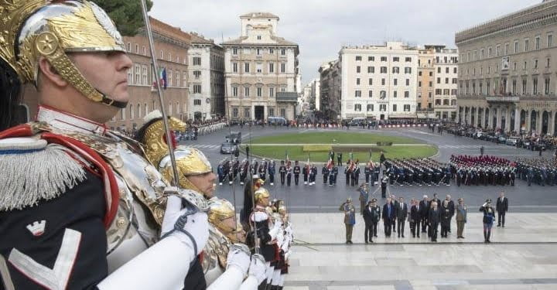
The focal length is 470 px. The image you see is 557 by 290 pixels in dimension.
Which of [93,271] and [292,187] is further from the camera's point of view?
[292,187]

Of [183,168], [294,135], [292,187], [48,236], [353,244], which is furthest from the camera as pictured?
[294,135]

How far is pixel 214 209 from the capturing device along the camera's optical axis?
13.0 ft

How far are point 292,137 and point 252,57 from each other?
30.2m

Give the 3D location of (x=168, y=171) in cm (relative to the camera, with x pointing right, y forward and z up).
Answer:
(-75, 323, -18)

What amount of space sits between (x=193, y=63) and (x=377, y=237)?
67554 mm

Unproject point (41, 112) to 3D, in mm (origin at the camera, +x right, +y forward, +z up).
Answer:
(-951, 1896, 130)

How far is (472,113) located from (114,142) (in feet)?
266

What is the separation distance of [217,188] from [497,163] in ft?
55.2

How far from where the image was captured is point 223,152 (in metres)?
38.9

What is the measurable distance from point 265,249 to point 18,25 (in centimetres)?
593

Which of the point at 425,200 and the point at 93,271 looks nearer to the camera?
the point at 93,271

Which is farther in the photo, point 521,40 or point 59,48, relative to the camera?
point 521,40

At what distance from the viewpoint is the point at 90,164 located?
1.67 m

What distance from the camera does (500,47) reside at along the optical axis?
67250 mm

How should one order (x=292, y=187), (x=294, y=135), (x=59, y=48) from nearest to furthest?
(x=59, y=48)
(x=292, y=187)
(x=294, y=135)

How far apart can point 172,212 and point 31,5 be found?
100 cm

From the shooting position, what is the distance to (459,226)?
1563cm

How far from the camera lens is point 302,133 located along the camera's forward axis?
59.5 metres

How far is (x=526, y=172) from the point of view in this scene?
2820 cm

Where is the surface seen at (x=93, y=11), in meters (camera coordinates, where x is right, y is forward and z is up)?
(-0.78, 1.99, 0.56)

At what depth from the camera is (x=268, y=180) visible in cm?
2688

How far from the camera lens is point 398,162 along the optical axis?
1146 inches
